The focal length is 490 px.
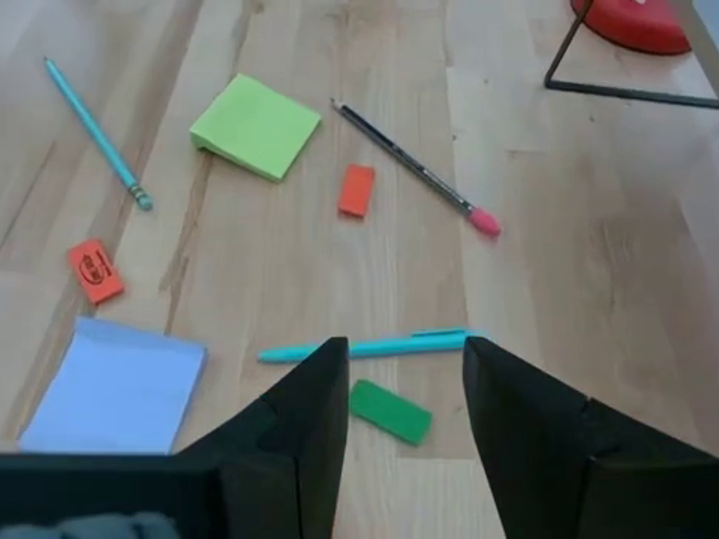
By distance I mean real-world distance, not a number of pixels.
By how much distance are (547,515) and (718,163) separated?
47.4 cm

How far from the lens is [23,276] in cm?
30.3

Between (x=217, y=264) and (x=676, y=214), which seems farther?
(x=676, y=214)

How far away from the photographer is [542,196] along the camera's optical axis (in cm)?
38.2

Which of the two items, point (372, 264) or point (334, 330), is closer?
point (334, 330)

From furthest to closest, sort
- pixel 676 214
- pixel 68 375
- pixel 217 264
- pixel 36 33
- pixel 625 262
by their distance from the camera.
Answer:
pixel 36 33 → pixel 676 214 → pixel 625 262 → pixel 217 264 → pixel 68 375

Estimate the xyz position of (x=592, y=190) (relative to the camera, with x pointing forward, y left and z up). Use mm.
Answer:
(390, -188, 63)

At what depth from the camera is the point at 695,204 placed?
39.6 cm

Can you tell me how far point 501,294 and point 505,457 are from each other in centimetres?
26.1

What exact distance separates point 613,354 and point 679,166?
20.5 centimetres

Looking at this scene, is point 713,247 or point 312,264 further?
point 713,247

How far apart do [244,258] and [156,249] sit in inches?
2.32

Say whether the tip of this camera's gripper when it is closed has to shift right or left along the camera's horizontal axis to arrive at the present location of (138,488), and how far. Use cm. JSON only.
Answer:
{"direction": "left", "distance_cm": 2.6}

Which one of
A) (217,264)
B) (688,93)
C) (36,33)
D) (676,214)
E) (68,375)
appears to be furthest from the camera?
(688,93)

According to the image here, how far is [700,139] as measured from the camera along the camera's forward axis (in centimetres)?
43.6

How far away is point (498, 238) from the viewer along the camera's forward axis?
356 millimetres

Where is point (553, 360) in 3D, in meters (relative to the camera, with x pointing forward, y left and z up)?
(0.313, -0.125, -0.059)

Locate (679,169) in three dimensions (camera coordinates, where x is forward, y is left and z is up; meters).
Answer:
(0.414, -0.275, 0.086)

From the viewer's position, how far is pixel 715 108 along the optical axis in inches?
18.18

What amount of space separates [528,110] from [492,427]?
404mm

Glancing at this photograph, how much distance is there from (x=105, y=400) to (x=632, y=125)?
470mm

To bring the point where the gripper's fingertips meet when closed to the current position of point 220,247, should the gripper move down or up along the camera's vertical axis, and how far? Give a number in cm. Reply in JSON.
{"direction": "up", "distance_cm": 3.4}

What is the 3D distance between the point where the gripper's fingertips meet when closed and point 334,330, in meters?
0.20

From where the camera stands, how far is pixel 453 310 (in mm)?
323

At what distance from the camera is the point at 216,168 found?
362 mm

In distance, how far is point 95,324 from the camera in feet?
0.94

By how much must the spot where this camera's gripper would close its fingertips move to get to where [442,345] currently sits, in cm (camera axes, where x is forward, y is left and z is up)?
(19.7, -4.2, -2.9)
